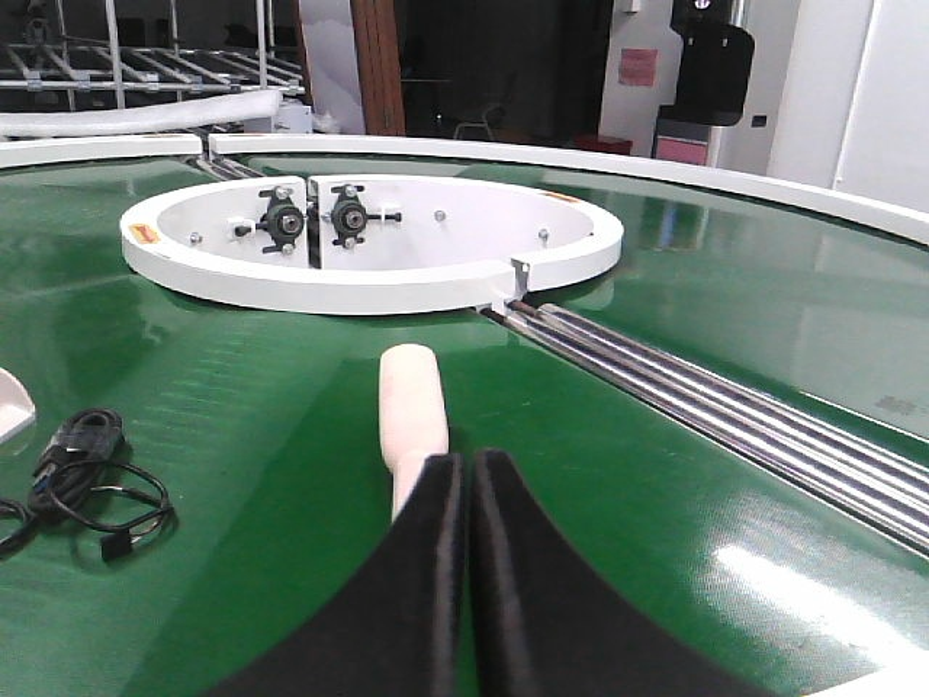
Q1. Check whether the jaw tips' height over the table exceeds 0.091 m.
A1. Yes.

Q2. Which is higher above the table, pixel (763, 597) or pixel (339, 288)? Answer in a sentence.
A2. It's pixel (339, 288).

